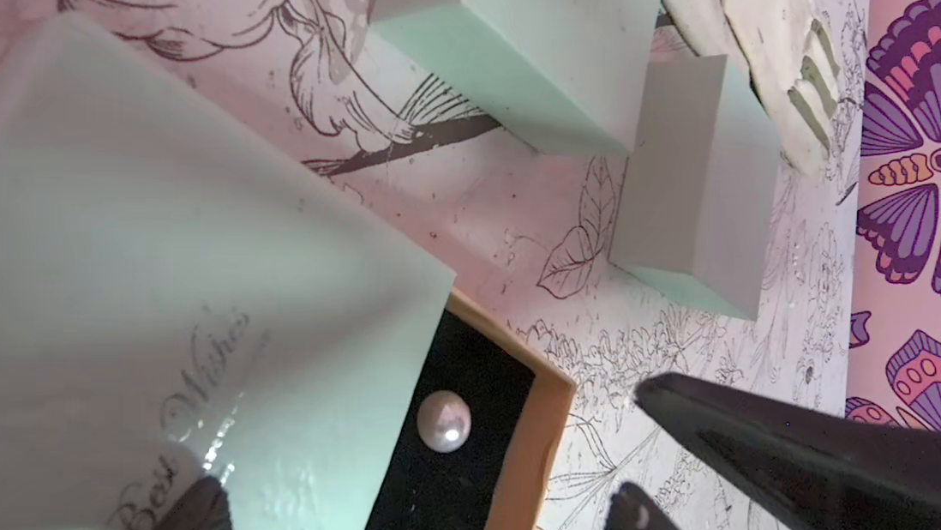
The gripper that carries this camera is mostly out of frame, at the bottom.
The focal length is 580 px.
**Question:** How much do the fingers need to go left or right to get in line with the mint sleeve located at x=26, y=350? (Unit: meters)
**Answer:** left 0.05

